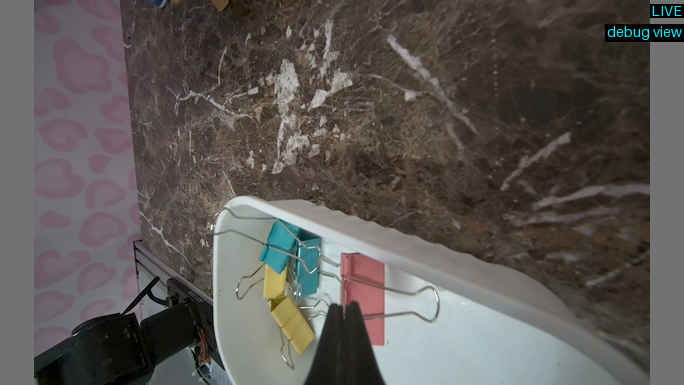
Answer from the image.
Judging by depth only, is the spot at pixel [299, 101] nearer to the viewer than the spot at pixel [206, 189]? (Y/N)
Y.
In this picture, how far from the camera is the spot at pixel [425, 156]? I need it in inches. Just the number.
5.7
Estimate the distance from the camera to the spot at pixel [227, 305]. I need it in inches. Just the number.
7.5
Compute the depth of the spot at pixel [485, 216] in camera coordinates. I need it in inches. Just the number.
5.1
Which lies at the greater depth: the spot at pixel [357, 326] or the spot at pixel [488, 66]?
spot at pixel [488, 66]
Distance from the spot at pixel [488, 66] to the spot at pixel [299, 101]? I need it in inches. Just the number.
5.7
